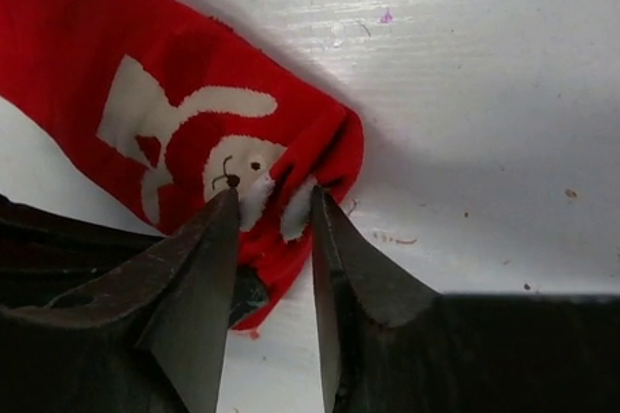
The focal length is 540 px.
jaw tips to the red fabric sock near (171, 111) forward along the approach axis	3.6 cm
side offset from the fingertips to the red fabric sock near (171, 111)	3.5 cm to the left
